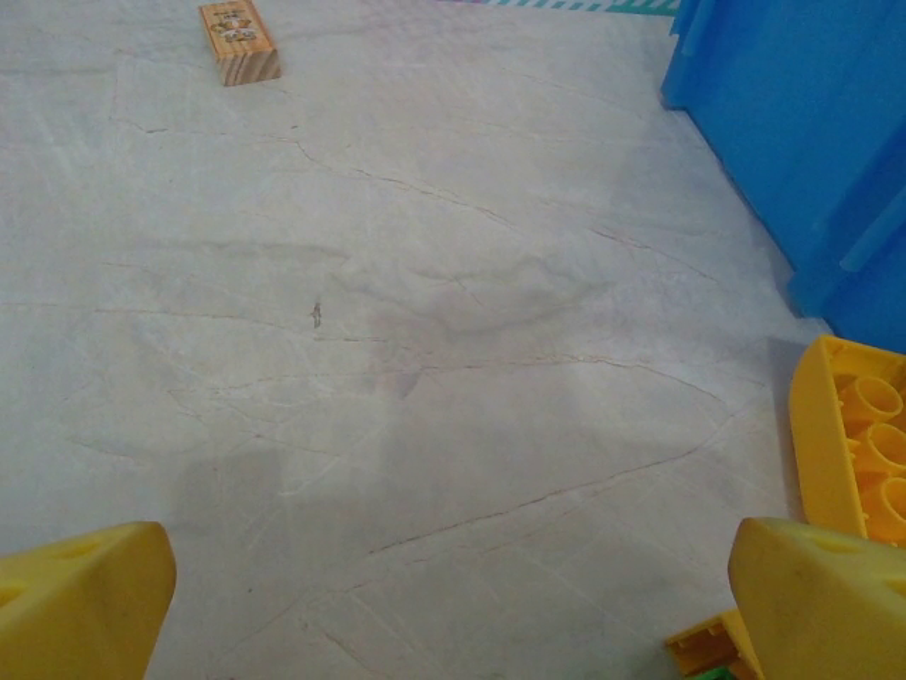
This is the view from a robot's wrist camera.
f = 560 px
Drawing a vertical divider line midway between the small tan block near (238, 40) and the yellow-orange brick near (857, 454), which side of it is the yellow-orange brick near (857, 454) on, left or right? right
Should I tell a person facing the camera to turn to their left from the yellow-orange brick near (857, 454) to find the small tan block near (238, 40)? no
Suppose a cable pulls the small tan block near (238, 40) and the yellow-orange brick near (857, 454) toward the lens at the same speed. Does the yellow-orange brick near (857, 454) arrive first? yes
